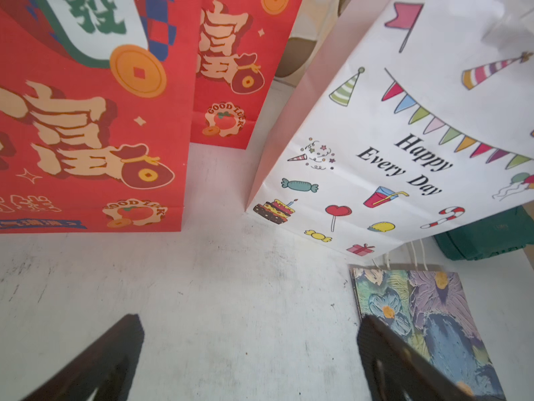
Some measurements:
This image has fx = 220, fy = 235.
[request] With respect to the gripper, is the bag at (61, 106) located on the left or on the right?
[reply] Left.
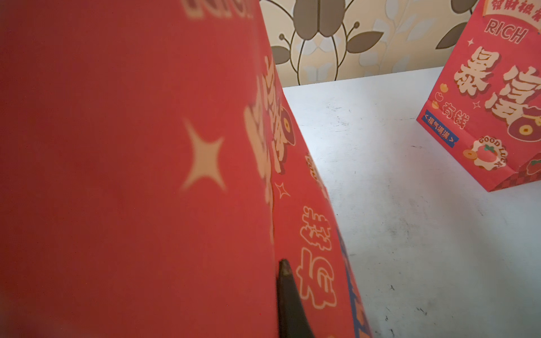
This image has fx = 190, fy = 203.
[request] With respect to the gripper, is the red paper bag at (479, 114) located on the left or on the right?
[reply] Right.
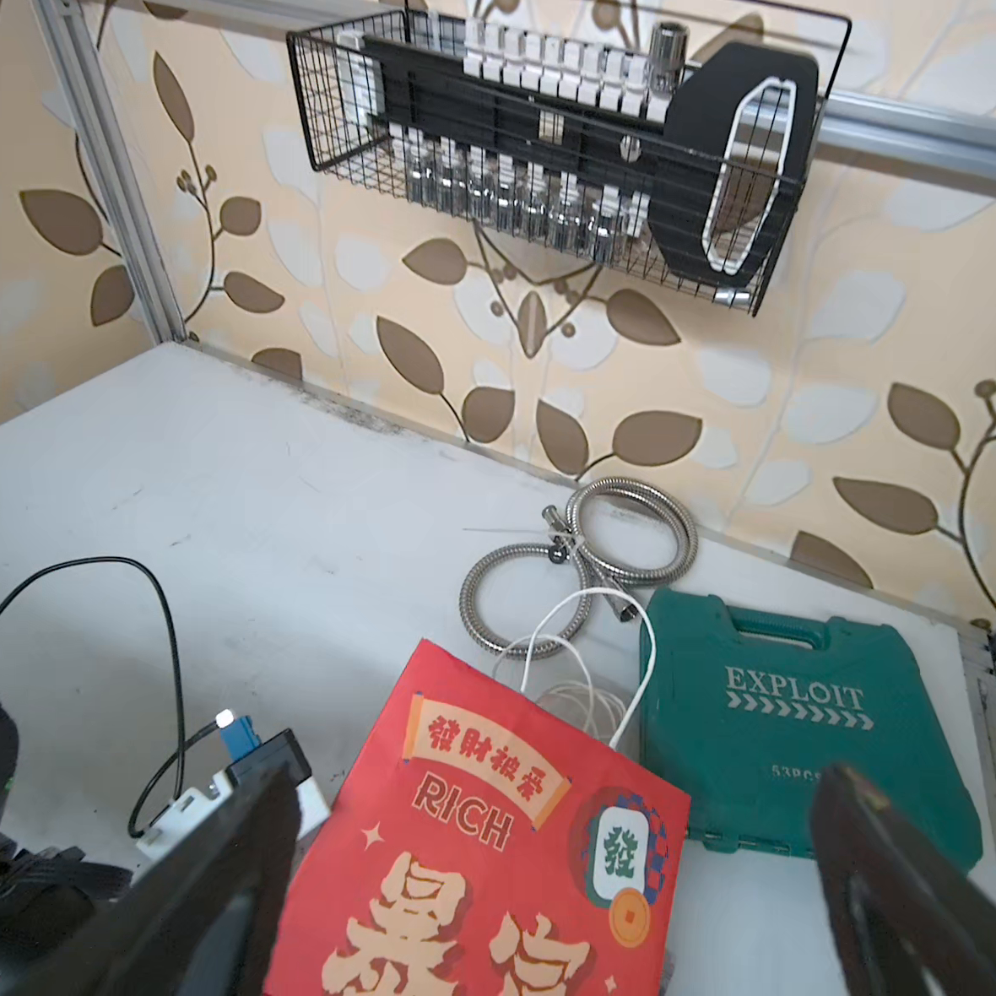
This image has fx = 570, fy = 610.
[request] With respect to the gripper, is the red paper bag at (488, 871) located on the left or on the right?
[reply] Left.
